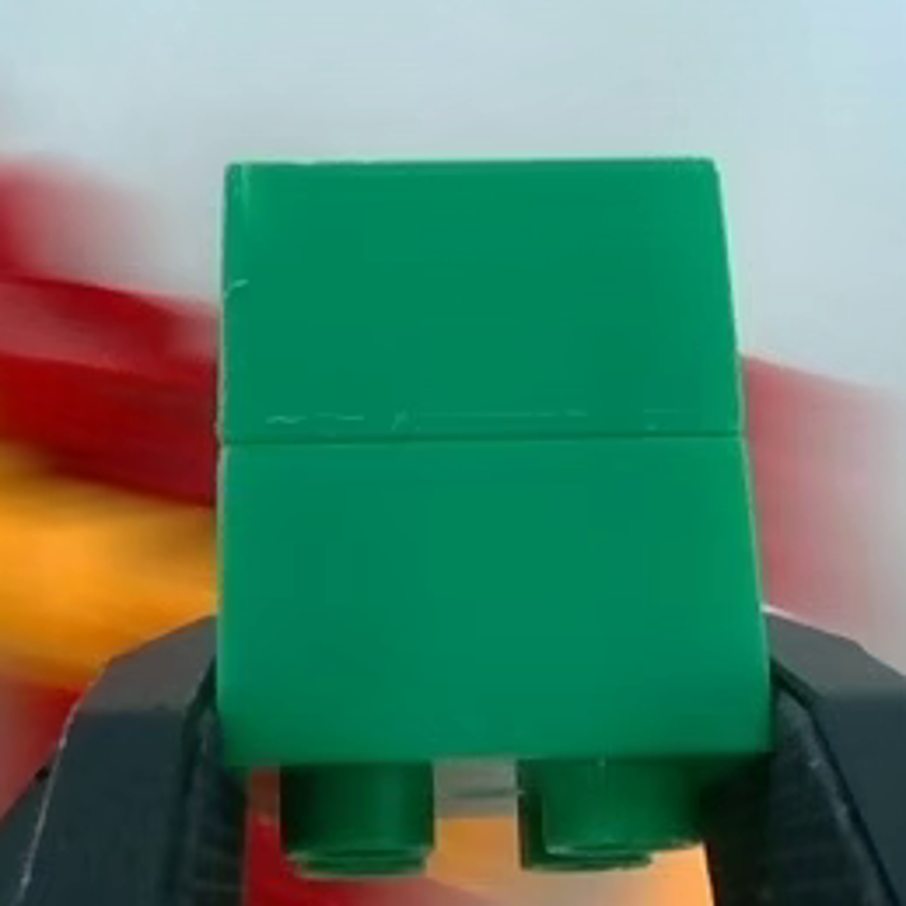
The longest measurement of the green block at x=407, y=299 is around 3.3 cm.
